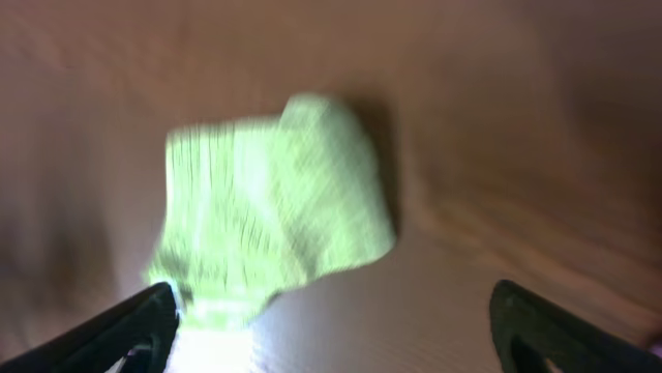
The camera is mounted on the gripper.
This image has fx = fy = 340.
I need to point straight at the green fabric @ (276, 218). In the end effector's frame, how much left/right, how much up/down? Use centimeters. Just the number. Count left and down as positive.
[+4.2, +6.6]
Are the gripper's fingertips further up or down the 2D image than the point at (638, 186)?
down
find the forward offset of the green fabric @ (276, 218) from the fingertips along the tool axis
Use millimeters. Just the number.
164
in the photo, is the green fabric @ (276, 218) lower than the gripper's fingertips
no
